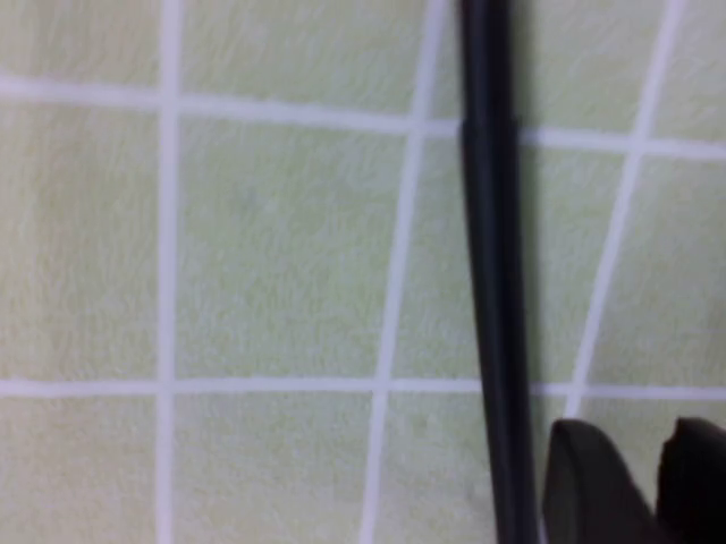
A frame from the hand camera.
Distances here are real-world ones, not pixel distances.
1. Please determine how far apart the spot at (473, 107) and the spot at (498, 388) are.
~61mm.
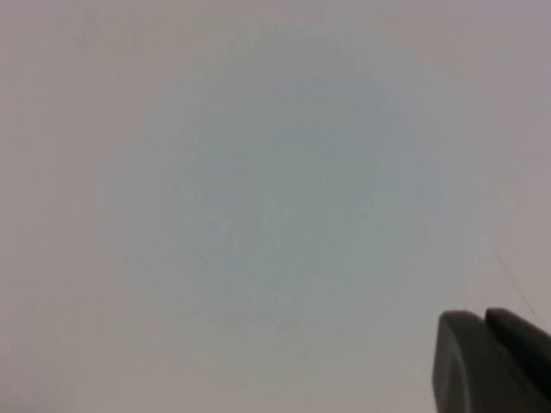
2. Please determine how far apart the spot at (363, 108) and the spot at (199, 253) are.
~142mm.
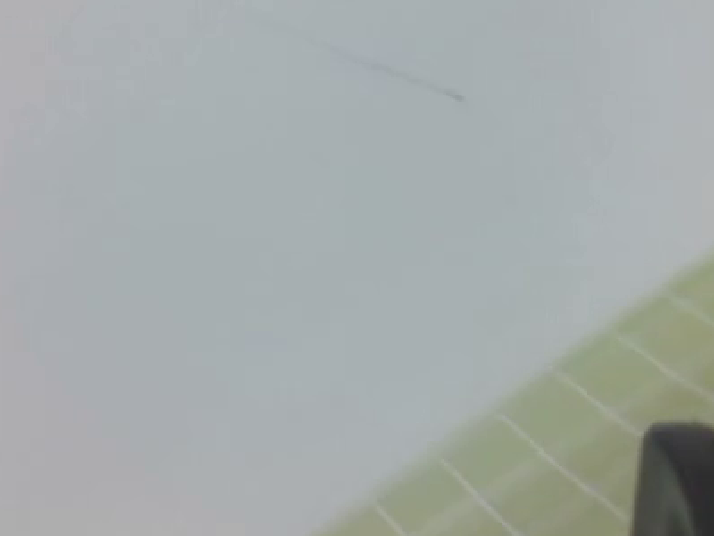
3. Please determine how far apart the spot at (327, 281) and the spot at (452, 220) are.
~73mm.
